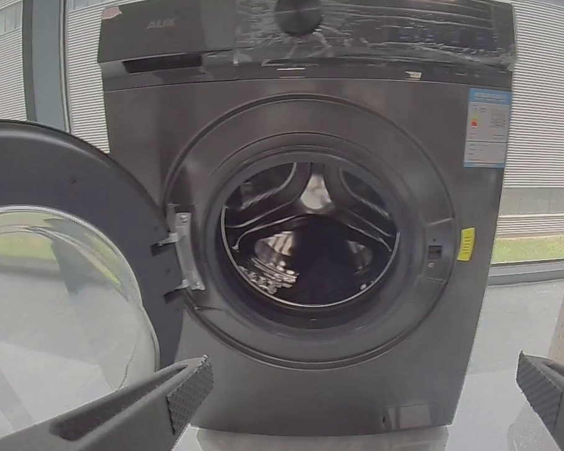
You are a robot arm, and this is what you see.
[INFO] measured depth of the point at (x=456, y=397): 56 cm
[INFO] larger camera distance the point at (x=515, y=282) or the point at (x=357, y=320): the point at (x=515, y=282)
[INFO] distance between the point at (x=376, y=362) and the point at (x=515, y=282): 94 cm
